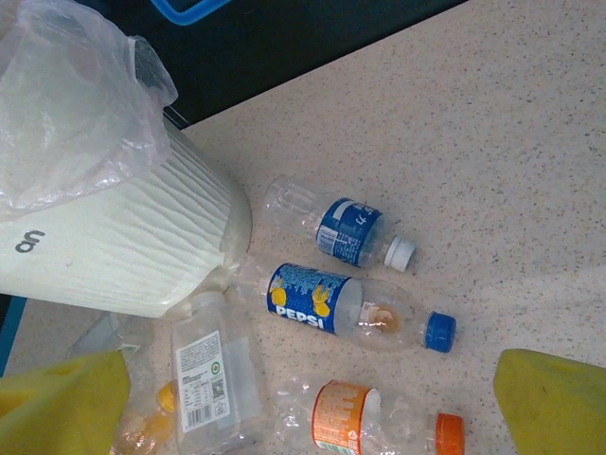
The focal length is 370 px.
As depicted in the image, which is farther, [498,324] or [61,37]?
[498,324]

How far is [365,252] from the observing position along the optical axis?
354 mm

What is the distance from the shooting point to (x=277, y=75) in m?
0.57

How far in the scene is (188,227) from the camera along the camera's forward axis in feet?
1.27

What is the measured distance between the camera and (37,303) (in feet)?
2.20

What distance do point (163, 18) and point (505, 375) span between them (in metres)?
0.56

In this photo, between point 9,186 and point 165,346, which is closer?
point 9,186

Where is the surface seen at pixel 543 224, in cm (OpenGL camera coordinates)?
(21.3, 0.6, -32.8)

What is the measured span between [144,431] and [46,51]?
1.251ft

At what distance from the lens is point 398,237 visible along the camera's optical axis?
358 millimetres

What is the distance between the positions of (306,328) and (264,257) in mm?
106

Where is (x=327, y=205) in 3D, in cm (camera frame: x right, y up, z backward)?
(2.3, 2.6, -37.0)

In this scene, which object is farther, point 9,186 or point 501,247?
point 501,247

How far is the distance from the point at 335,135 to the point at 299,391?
0.31 metres

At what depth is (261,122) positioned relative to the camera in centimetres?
56.5

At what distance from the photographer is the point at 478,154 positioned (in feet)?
1.25

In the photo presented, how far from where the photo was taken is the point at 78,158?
0.866ft
